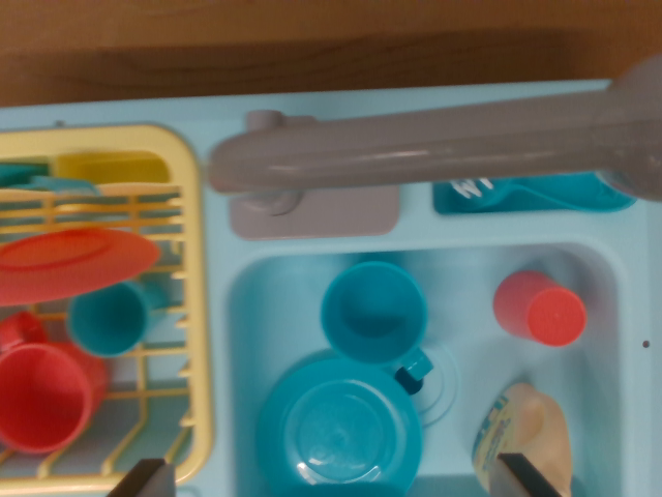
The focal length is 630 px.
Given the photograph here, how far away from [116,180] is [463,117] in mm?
245

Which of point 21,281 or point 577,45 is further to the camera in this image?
point 577,45

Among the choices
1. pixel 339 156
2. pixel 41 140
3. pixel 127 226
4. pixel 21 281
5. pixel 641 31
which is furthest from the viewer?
pixel 641 31

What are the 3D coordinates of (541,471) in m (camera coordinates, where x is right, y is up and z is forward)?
(0.097, -0.102, 0.300)

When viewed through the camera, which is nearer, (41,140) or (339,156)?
(339,156)

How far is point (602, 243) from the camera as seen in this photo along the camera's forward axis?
12.50 inches

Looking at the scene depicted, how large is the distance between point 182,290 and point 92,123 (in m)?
0.11

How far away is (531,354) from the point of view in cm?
38.2

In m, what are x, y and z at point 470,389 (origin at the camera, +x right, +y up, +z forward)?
(0.082, -0.082, 0.386)

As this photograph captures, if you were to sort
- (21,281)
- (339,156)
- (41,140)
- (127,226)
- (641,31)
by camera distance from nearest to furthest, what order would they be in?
(339,156) → (21,281) → (41,140) → (127,226) → (641,31)

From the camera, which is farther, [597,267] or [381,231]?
[597,267]

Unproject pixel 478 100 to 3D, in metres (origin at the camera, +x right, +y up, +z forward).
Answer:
(0.072, 0.078, 0.319)

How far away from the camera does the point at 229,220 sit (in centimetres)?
30.5

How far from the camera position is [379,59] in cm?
42.0

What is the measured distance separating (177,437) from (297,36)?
0.26 meters

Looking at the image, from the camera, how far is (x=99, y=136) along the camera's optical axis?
1.044 ft

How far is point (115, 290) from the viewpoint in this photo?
35.3 centimetres

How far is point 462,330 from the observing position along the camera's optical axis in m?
0.38

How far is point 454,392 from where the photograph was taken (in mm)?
387

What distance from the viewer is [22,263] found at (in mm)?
294

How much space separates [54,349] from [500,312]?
246 millimetres

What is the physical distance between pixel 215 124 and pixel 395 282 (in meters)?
0.13

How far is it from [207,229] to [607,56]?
28.6 centimetres
